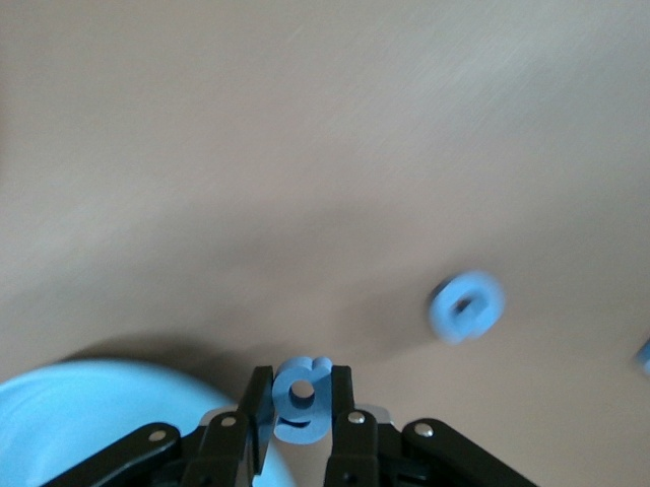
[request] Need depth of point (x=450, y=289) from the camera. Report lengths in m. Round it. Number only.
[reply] 0.19
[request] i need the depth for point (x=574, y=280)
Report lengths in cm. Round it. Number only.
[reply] 20
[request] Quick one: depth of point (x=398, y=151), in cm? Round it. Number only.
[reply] 19
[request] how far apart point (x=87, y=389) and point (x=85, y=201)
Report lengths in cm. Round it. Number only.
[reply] 10
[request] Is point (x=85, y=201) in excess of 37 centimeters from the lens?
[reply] nope
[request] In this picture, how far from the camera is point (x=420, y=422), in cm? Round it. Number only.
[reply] 11
